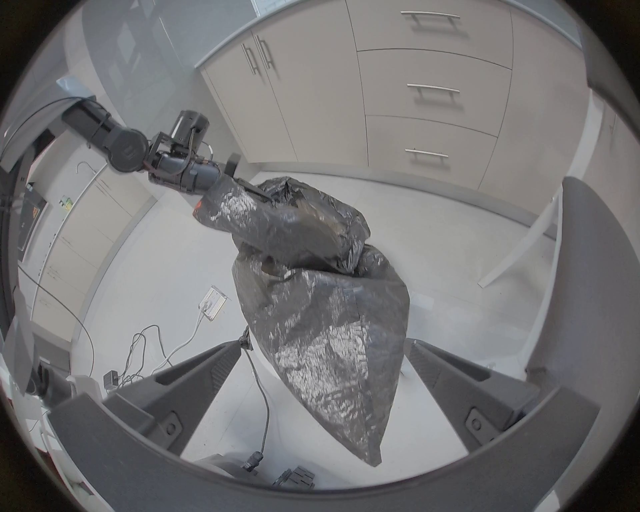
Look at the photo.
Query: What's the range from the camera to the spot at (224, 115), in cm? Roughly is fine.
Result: That's 72cm.
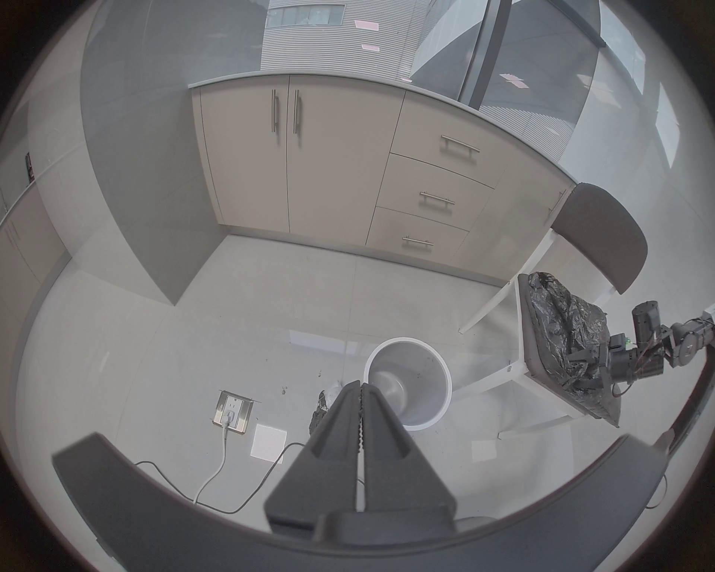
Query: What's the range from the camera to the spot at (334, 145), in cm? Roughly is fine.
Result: That's 58cm.
